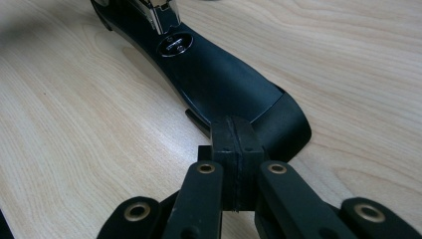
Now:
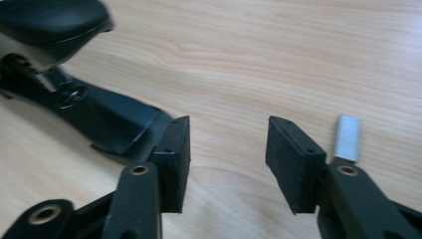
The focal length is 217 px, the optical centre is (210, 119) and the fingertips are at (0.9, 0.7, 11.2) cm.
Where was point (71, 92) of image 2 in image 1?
[175, 38]
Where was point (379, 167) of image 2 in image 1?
out of view
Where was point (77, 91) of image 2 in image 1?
[181, 38]
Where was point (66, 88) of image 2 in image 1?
[172, 32]
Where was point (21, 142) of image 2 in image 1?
[114, 95]
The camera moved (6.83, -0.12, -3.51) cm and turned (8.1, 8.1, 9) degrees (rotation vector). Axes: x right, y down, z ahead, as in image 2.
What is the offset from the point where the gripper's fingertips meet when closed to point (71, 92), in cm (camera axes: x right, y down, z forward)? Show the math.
In image 1: (175, 38)
Lens distortion: small
Corrected for the turn = (175, 38) rotated by (-8.1, -8.1, -9) degrees = (135, 78)
Parallax in x = 135 − 71 = 64 px
Pixels from centre = 135 − 210 = -75 px
Depth = (focal length × move right − pixels from centre × move ahead) / parallax = (217 × 6.83 − (-75) × (-3.51)) / 64 = (1482.11 − 263.25) / 64 = 1218.86 / 64 = 19.0 cm
Right of the camera ≈ -12.3 cm
Down from the camera ≈ -2.4 cm
Offset = (right, down, depth) − fingertips = (-12.3, -2.4, 19.0) − (0.9, 0.7, 11.2) = (-13.2, -3.1, 7.8) cm
Between the fingers? no
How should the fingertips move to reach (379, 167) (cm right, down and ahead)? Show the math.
In image 1: out of view, so can't triangulate
Estimated depth ≈ 13.6 cm
Right of the camera = (x − centre x) × depth / focal length = (379 − 210) × 13.6 / 217 = 10.6 cm
Down from the camera = (y − centre y) × depth / focal length = (167 − 119) × 13.6 / 217 = 3.0 cm
Offset = (right, down, depth) − fingertips = (10.6, 3.0, 13.6) − (0.9, 0.7, 11.2) = (9.7, 2.3, 2.4) cm
Between the fingers? no
